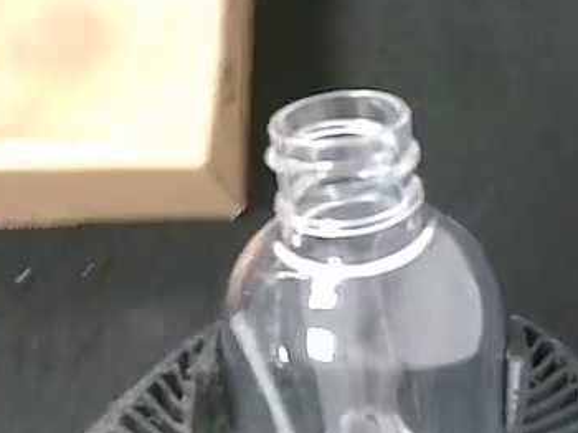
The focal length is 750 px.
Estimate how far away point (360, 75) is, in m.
0.25
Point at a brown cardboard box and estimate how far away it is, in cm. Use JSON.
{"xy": [38, 65], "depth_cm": 25.0}
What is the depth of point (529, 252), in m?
0.23
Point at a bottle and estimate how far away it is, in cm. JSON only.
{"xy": [360, 334], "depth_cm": 11.1}
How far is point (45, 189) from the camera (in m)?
0.21
